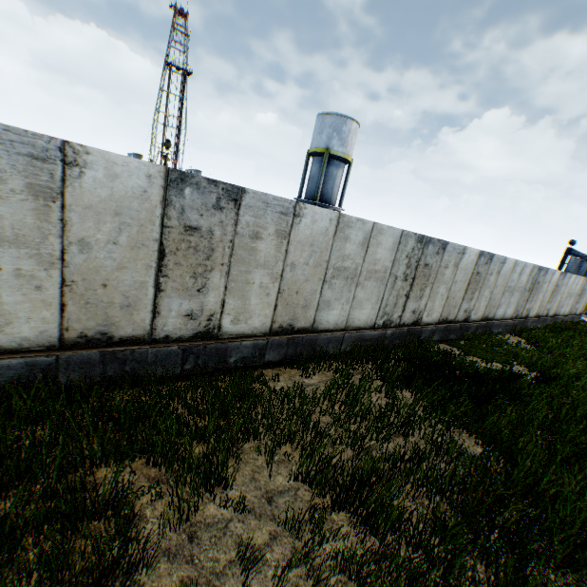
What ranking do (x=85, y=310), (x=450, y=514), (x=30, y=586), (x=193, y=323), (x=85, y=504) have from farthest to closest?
(x=193, y=323)
(x=85, y=310)
(x=450, y=514)
(x=85, y=504)
(x=30, y=586)

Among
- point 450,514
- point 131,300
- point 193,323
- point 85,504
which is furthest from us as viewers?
point 193,323

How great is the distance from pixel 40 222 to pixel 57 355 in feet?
6.40

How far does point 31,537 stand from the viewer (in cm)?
298

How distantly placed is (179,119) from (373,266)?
68787 millimetres

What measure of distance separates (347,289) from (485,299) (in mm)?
8630

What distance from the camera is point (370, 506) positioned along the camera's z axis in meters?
4.11

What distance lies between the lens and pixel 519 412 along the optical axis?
6.98m

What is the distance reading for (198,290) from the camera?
5.53m

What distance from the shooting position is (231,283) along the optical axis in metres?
5.86

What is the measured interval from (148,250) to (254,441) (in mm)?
3447

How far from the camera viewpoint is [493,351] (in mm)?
11708

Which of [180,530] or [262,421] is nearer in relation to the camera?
[180,530]

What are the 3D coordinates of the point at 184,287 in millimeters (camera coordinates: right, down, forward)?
(-1911, -107, 5368)

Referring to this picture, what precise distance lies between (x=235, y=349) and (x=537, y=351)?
12824mm

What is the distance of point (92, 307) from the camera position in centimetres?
466

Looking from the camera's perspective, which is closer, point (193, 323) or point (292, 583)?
point (292, 583)

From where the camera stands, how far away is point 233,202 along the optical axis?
537cm

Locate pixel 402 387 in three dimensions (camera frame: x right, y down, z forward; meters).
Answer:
(2.60, 2.23, 7.21)

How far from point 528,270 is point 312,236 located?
13.7 meters

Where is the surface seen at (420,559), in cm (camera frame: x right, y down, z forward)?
(142, 298, 336)

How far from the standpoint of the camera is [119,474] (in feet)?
10.7

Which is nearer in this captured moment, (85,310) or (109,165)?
(109,165)
